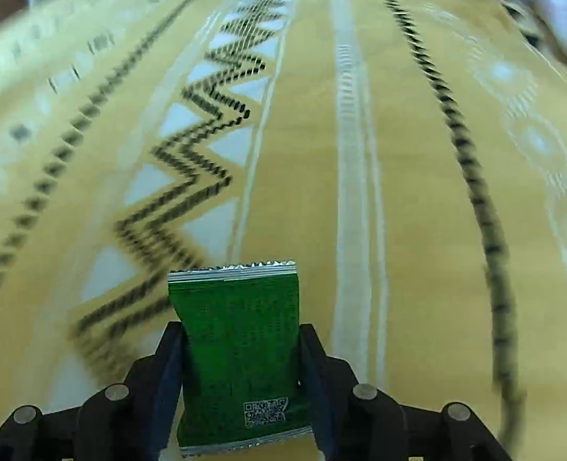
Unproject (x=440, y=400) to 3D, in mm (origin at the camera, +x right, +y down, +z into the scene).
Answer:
(77, 77, 122)

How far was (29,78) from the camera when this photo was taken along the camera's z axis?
1.033 feet

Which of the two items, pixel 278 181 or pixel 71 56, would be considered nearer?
pixel 278 181

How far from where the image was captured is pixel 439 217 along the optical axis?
17.8cm

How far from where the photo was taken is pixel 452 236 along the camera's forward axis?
0.17 meters

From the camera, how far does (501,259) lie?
0.16 metres

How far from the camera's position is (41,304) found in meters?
0.15

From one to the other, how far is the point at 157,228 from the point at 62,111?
0.687 feet

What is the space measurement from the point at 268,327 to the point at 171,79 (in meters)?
0.27

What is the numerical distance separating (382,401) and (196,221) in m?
0.14

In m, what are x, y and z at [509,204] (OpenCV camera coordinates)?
(0.155, -0.020, 0.179)

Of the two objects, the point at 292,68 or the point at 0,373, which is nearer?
the point at 0,373

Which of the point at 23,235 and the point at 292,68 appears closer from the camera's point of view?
the point at 23,235

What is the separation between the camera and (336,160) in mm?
205

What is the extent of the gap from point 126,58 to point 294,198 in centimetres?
29.0

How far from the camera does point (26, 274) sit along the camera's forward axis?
16.3 cm

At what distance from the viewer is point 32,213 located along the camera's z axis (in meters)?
0.19

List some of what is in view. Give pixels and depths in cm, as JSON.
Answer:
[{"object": "green snack packet", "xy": [235, 300], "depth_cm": 10.4}]
